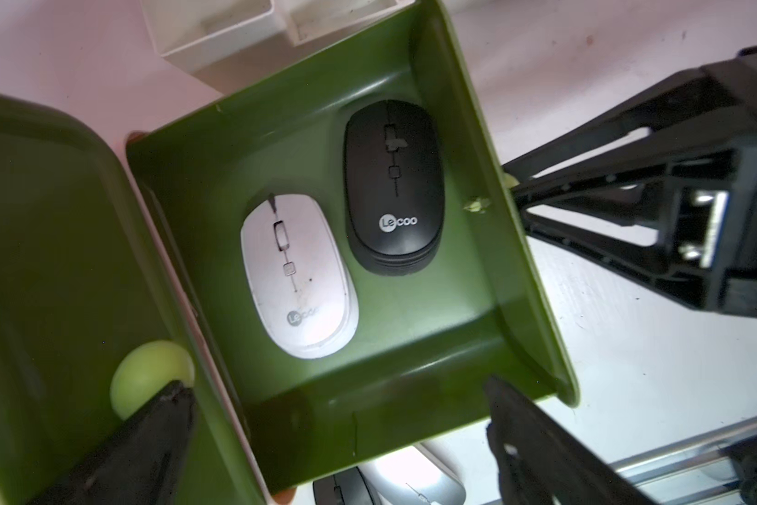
Operator: how far is the black mouse near (x=393, y=174) away from the gripper tips
[A] 3 cm
[B] 11 cm
[C] 6 cm
[D] 2 cm
Robot: B
Operator: Estimate the left/right move needed to align the gripper with the round white logo near (x=390, y=222).
[A] 3 cm to the left
[B] 3 cm to the right
Robot: B
Operator: fingertips to the round white logo near (x=390, y=222), forward component along the gripper's pointing direction only?
[A] 5 cm
[B] 9 cm
Robot: B
